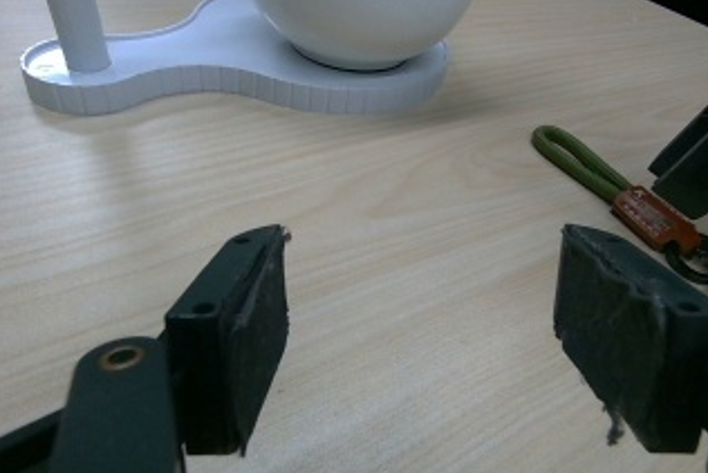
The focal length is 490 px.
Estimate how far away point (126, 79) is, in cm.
23.7
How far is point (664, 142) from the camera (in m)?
0.312
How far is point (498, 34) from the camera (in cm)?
40.7
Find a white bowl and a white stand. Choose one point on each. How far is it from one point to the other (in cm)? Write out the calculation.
White bowl: pixel (357, 28), depth ≈ 24.0 cm
White stand: pixel (95, 72), depth ≈ 23.7 cm
Offset in the image plane ≈ 13.1 cm
Depth offset = 24.0 - 23.7 = 0.3 cm
Distance = sqrt(offset in the image plane^2 + depth offset^2) = sqrt(13.1^2 + 0.3^2) = 13.1 cm
